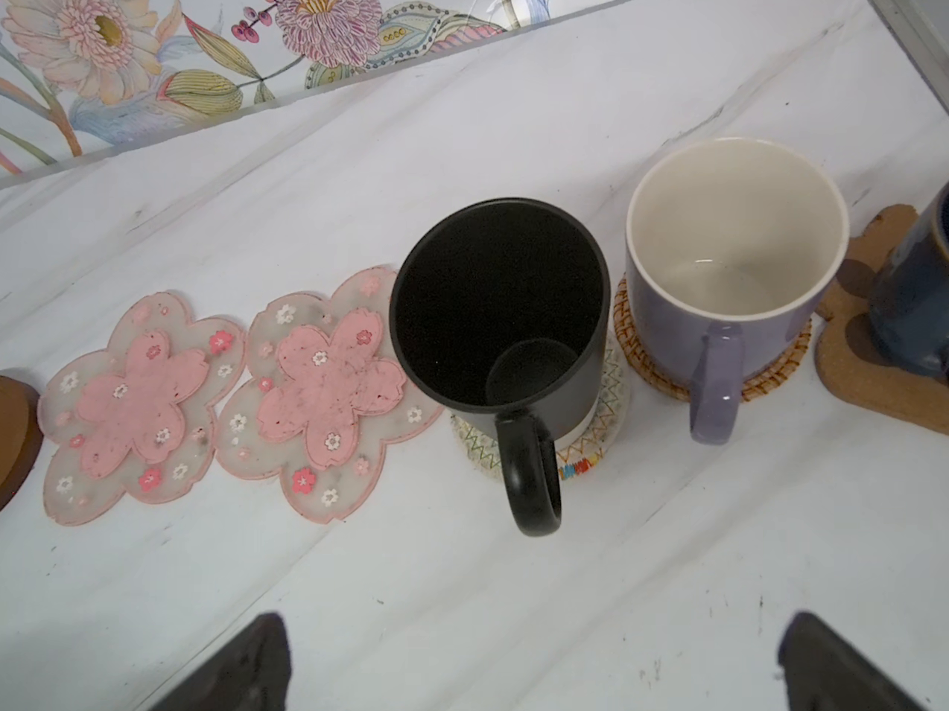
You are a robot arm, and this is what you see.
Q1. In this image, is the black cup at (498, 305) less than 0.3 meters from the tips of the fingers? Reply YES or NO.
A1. YES

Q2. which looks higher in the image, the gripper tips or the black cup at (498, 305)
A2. the black cup at (498, 305)

